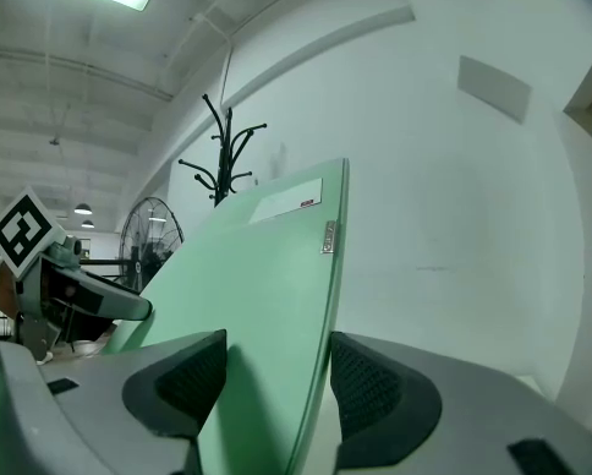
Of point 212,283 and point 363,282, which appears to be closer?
point 212,283

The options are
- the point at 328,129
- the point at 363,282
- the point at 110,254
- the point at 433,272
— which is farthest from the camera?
the point at 110,254

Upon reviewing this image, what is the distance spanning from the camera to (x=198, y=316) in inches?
4.43

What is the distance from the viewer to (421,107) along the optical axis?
0.488m

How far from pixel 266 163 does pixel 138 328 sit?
33.83 inches

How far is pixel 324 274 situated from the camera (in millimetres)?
108

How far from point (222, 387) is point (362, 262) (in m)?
0.552

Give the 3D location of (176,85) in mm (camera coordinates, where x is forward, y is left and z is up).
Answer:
(1827, 1587, 2134)

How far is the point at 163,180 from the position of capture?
1.979m

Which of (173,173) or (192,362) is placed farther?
(173,173)

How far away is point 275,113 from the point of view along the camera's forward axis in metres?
0.860

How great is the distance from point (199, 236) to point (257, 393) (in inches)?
6.61

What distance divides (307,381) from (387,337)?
1.813ft

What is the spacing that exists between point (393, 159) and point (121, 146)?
484.8cm

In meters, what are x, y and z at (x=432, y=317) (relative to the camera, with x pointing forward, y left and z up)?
(0.430, -0.385, -0.218)

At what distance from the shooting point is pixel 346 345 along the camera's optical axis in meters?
0.073

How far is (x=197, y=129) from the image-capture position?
1.295 m

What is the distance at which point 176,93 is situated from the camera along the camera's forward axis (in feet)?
6.451

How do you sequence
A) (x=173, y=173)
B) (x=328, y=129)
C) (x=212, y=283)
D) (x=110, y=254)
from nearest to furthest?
(x=212, y=283), (x=328, y=129), (x=173, y=173), (x=110, y=254)

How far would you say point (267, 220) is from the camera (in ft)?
0.511

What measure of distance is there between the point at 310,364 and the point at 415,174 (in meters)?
0.606

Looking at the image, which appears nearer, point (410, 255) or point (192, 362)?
point (192, 362)

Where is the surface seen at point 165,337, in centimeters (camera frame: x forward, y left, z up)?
(10.7, 9.6, -7.4)
